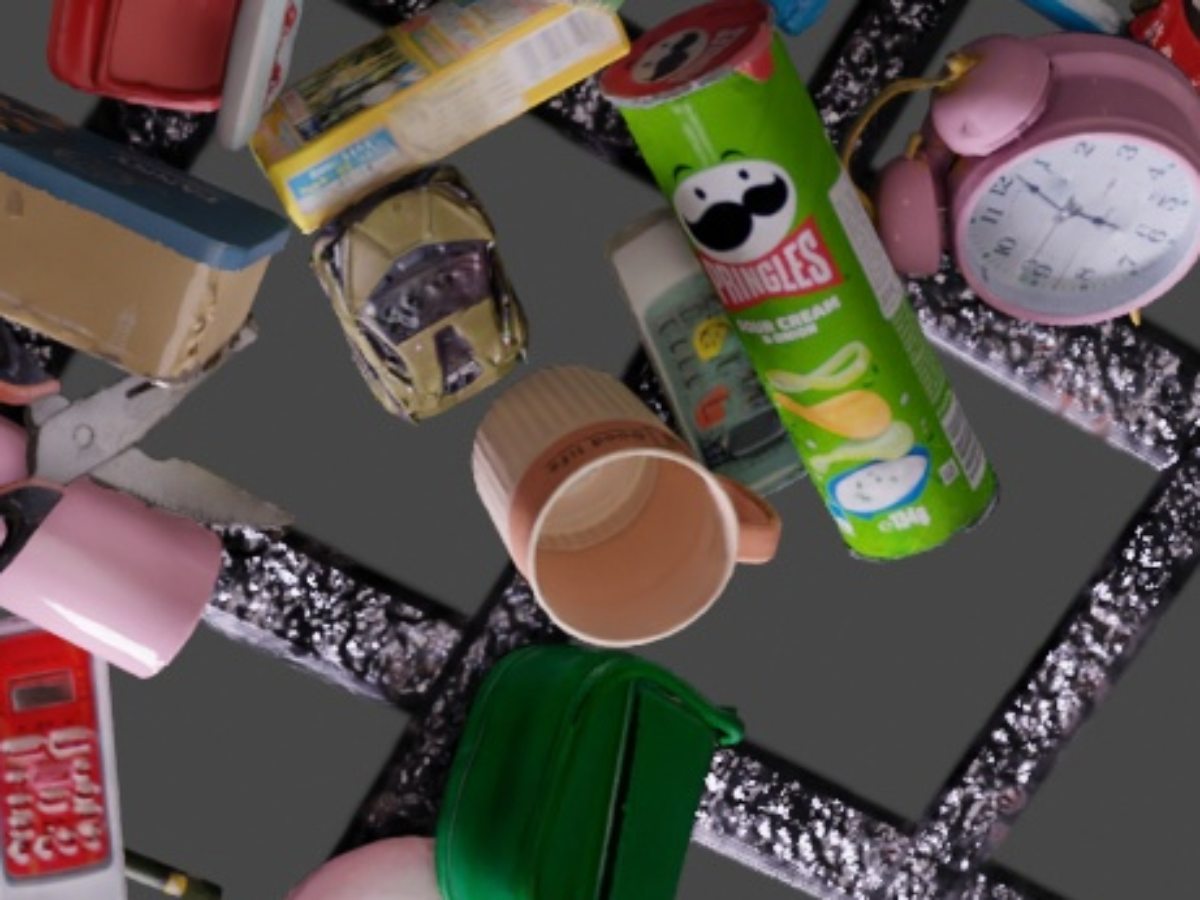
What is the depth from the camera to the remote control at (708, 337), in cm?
99.8
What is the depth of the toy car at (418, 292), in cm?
91.5
